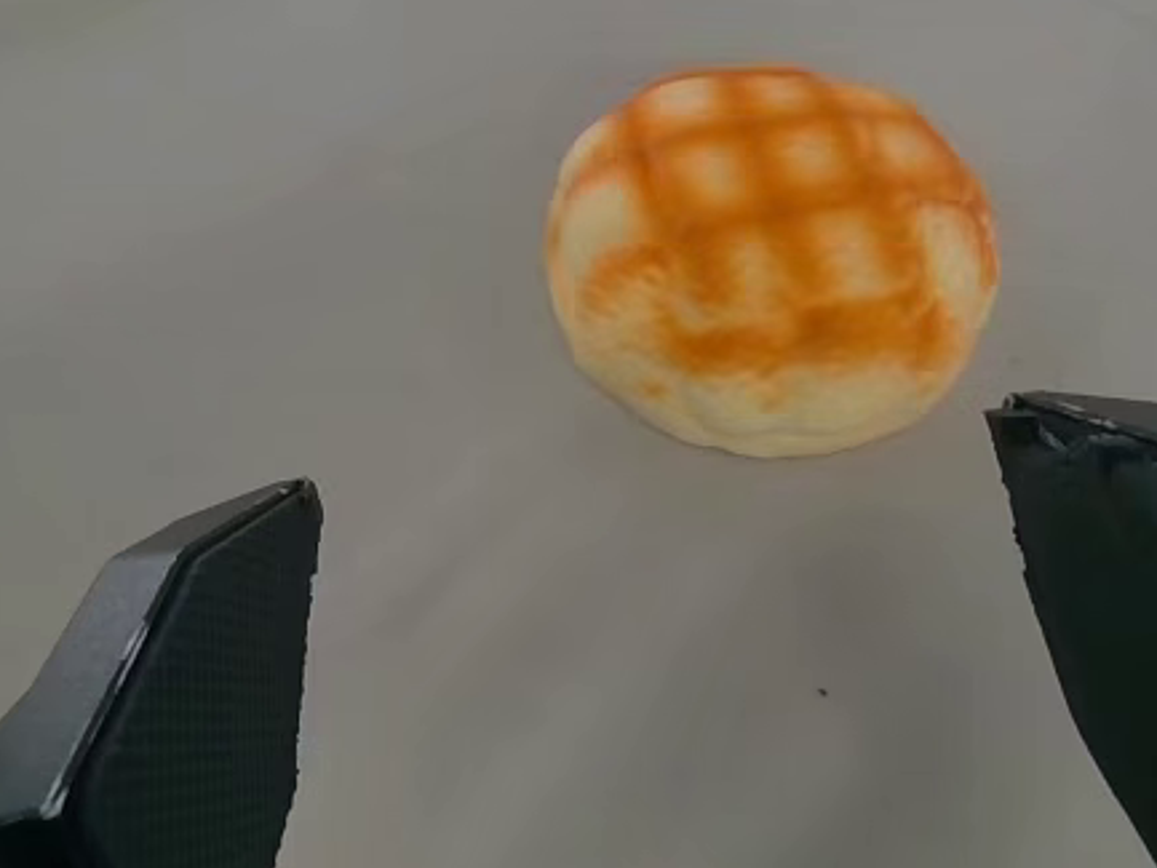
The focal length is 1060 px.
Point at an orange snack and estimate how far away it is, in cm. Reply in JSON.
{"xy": [773, 249], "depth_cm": 18.0}
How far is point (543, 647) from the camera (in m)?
0.175
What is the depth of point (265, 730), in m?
0.085
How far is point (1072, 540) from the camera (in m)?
0.085
